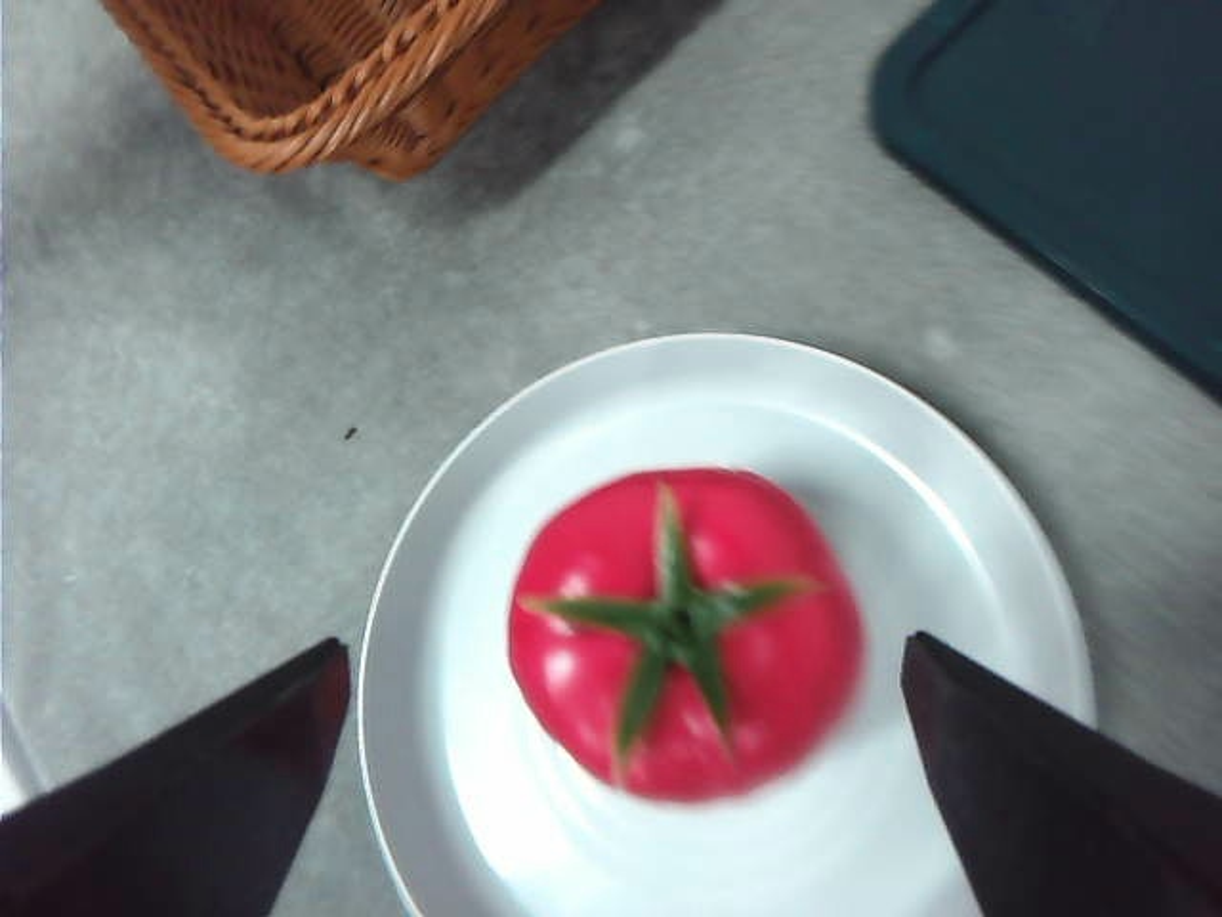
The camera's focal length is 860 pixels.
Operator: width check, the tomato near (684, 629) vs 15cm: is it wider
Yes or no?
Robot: no
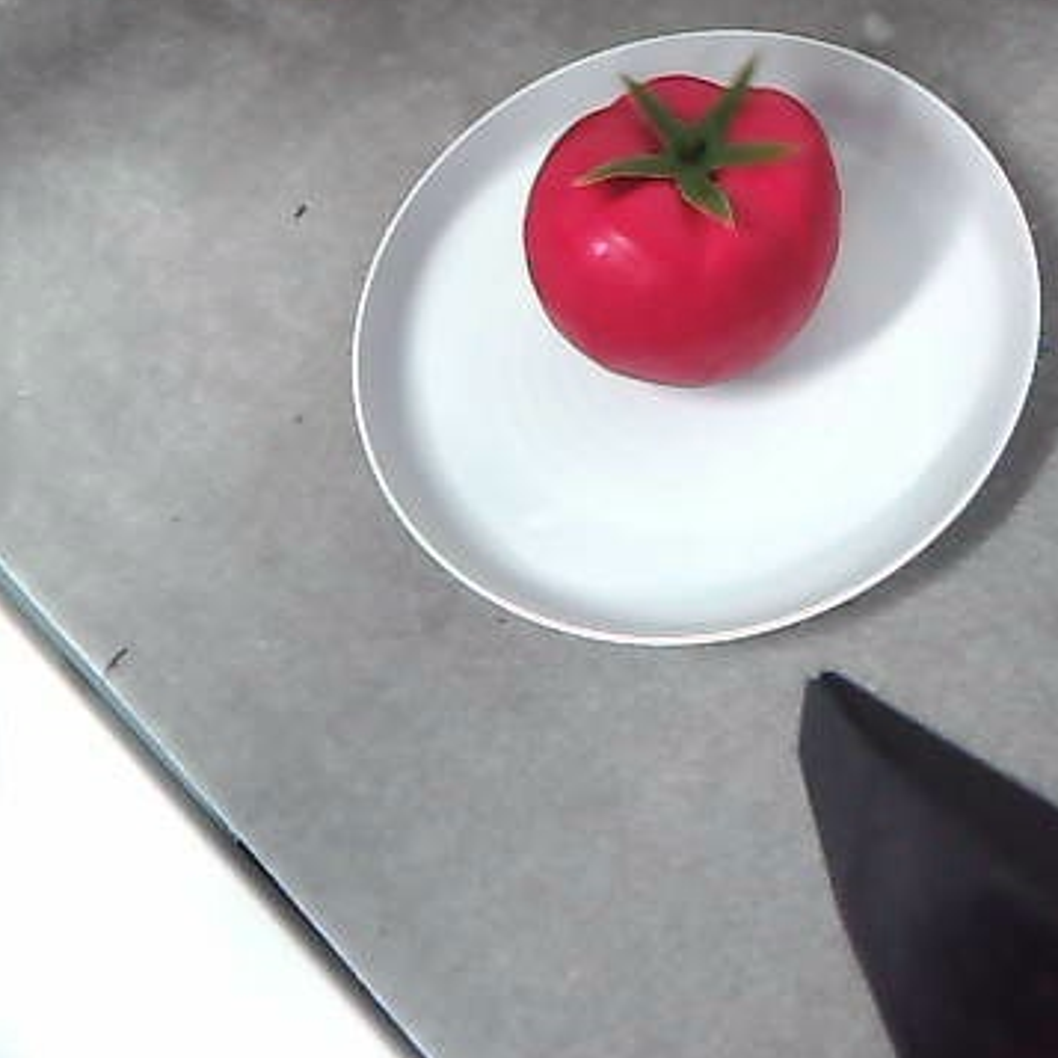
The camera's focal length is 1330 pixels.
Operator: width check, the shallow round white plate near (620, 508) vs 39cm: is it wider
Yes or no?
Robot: no
